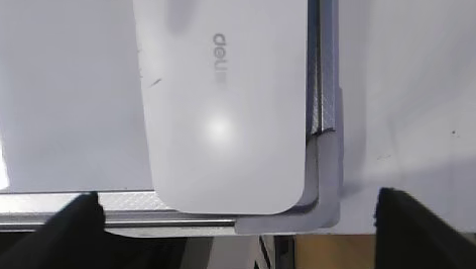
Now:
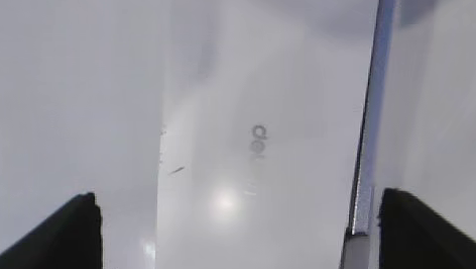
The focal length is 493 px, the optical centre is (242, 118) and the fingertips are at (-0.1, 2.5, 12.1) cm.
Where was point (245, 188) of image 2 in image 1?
[215, 93]
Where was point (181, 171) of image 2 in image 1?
[158, 83]
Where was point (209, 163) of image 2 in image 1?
[181, 73]
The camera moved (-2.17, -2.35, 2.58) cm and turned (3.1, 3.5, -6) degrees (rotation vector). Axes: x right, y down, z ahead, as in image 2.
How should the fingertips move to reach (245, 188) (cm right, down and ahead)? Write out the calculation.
Match in image 1: (215, 93)
Lens distortion: small
With the camera's turn undone = (215, 93) rotated by (-3.1, -3.5, 6) degrees = (186, 115)
Shift in y = 115 - 188 = -73 px
Pixels from centre = 115 - 118 = -3 px
Depth = (focal length * move down - pixels from centre * move ahead) / shift = (493 * (-2.35) - (-3) * 2.58) / (-73) = (-1158.55 - (-7.74)) / (-73) = -1150.81 / (-73) = 15.8 cm
Right of the camera = (x - centre x) * depth / focal length = (245 - 242) * 15.8 / 493 = 0.1 cm
Down from the camera = (y - centre y) * depth / focal length = (188 - 118) * 15.8 / 493 = 2.2 cm
From the fingertips = (right, down, depth) - fingertips = (0.1, 2.2, 15.8) - (-0.1, 2.5, 12.1) = (0.2, -0.3, 3.7) cm
If I closed now, would that point be between the fingertips? no
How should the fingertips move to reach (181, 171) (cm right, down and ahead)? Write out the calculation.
Match in image 1: (158, 83)
Lens distortion: small
With the camera's turn undone = (158, 83) rotated by (-3.1, -3.5, 6) degrees = (130, 99)
Shift in y = 99 - 171 = -72 px
Pixels from centre = 99 - 118 = -19 px
Depth = (focal length * move down - pixels from centre * move ahead) / shift = (493 * (-2.35) - (-19) * 2.58) / (-72) = (-1158.55 - (-49.02)) / (-72) = -1109.53 / (-72) = 15.4 cm
Right of the camera = (x - centre x) * depth / focal length = (181 - 242) * 15.4 / 493 = -1.9 cm
Down from the camera = (y - centre y) * depth / focal length = (171 - 118) * 15.4 / 493 = 1.7 cm
From the fingertips = (right, down, depth) - fingertips = (-1.9, 1.7, 15.4) - (-0.1, 2.5, 12.1) = (-1.8, -0.8, 3.3) cm
If I closed now, would that point be between the fingertips? no
